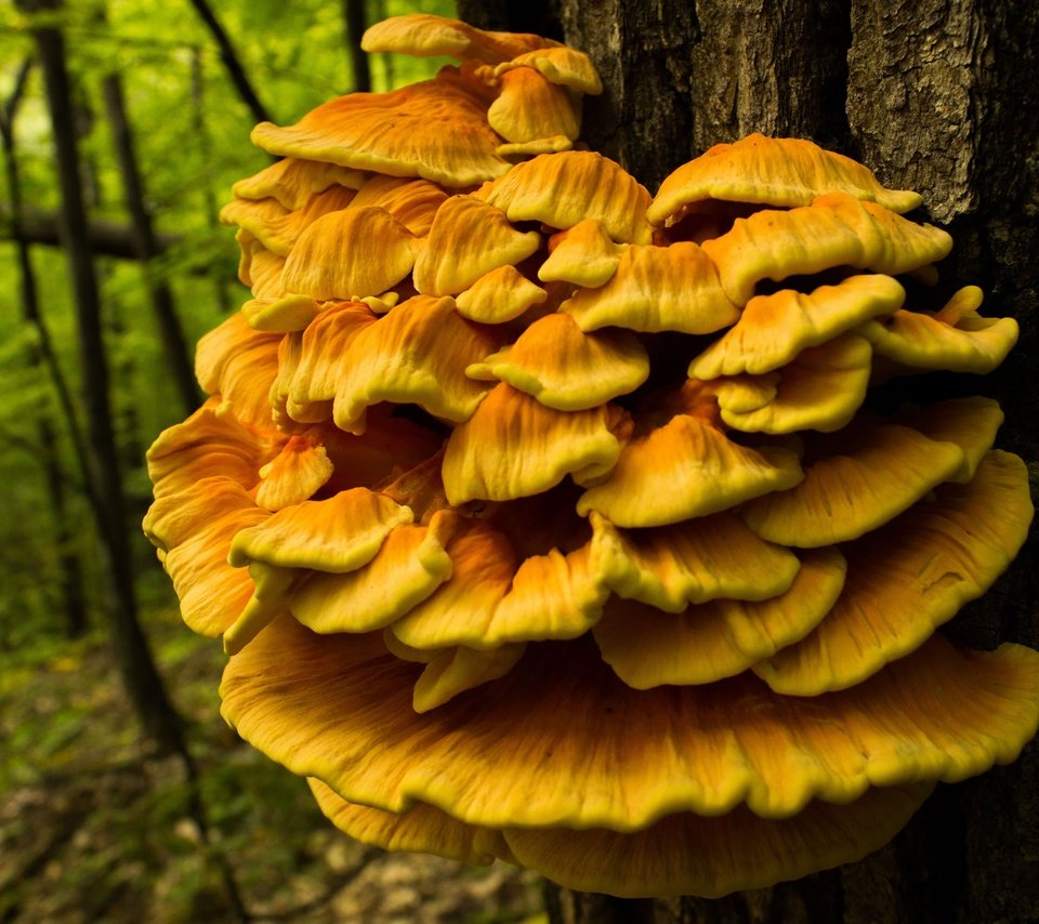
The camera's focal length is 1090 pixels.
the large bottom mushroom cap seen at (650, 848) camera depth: 42.4 cm
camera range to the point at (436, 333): 41.9 cm
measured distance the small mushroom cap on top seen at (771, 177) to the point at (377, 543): 20.4 cm
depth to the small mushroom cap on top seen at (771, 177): 41.5 cm
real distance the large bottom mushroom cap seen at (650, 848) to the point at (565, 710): 6.3 cm
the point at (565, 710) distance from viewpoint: 42.5 cm
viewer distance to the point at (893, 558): 41.7 cm
